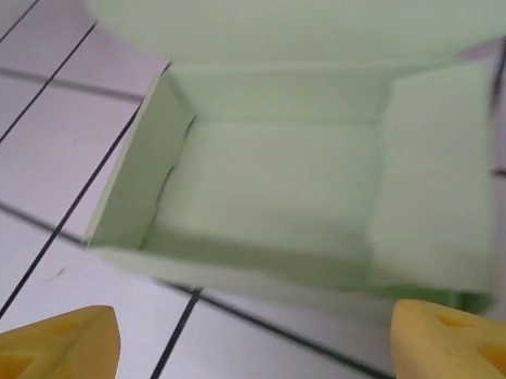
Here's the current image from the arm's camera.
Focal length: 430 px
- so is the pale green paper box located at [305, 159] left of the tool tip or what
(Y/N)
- N
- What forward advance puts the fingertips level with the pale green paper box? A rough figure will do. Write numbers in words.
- One hundred thirty-four millimetres
